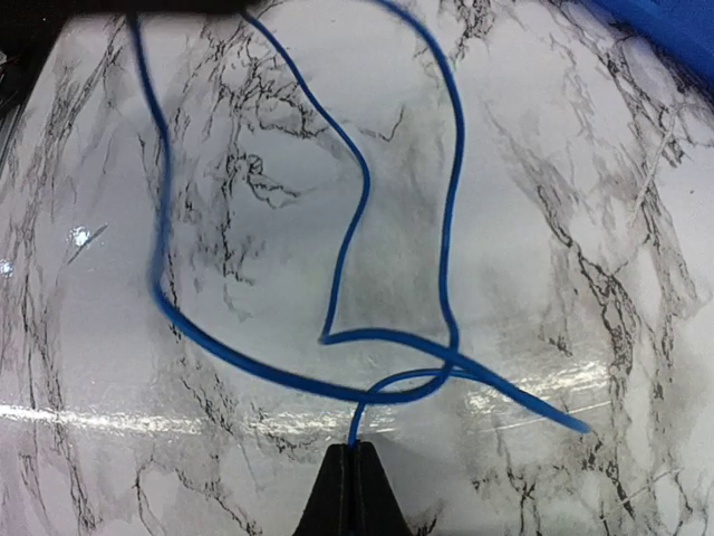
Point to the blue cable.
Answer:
(445, 225)

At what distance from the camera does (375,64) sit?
5.31 inches

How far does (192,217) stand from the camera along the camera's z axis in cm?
13.2

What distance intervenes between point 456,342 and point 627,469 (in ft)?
0.21

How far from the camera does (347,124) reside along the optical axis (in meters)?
0.13

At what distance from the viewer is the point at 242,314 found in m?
0.12

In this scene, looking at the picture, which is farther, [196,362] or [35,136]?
[35,136]

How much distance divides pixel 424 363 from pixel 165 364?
0.275 ft

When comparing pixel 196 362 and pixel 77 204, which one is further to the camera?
pixel 77 204

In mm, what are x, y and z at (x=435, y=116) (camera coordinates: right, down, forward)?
(30, -50, 122)

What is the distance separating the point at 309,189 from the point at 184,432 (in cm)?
9.0

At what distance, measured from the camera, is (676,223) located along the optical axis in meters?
0.09

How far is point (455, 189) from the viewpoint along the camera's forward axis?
0.11m

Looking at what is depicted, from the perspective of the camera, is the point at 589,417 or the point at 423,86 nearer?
the point at 589,417

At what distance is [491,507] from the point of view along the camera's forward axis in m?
0.09

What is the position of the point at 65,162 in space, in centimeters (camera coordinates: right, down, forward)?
(-15.4, -5.6, 16.6)

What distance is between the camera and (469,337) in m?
0.10

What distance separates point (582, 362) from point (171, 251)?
13.8 cm
